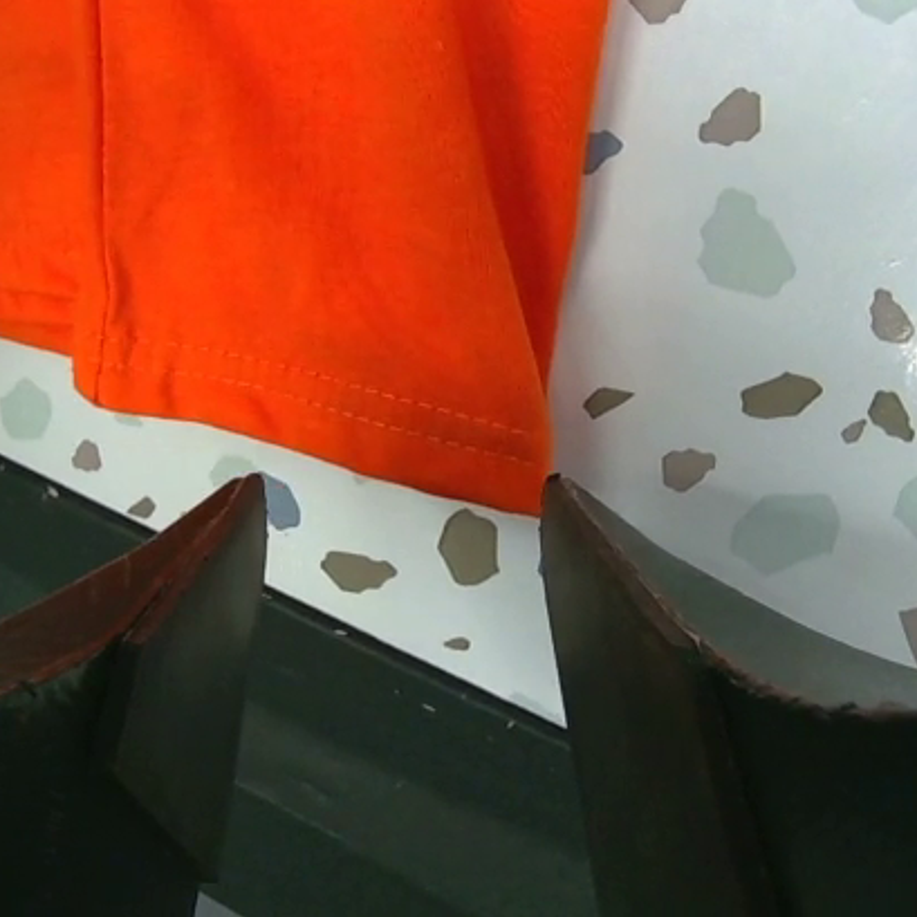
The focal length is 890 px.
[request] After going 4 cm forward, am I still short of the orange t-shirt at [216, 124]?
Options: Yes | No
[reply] Yes
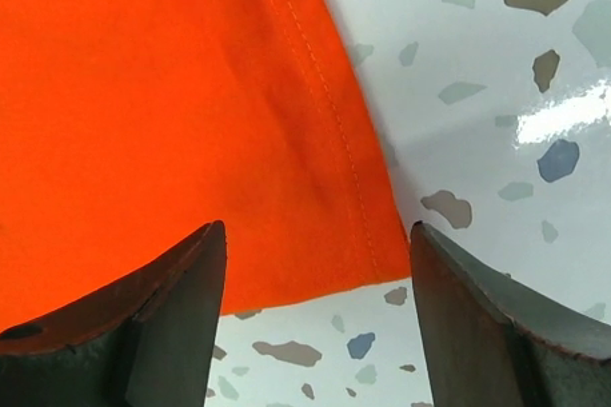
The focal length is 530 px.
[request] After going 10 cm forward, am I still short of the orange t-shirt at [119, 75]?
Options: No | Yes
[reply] No
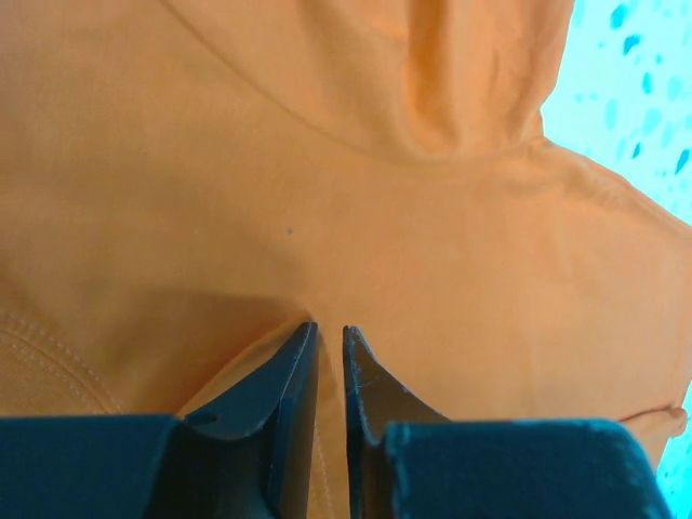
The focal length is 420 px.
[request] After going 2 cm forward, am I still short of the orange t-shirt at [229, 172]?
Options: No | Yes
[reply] Yes
